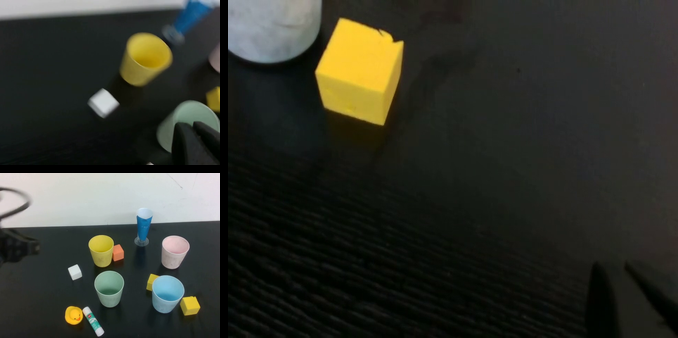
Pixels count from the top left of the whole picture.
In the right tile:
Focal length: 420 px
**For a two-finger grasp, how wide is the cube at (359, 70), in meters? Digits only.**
0.045

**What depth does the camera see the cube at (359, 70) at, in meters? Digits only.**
0.221

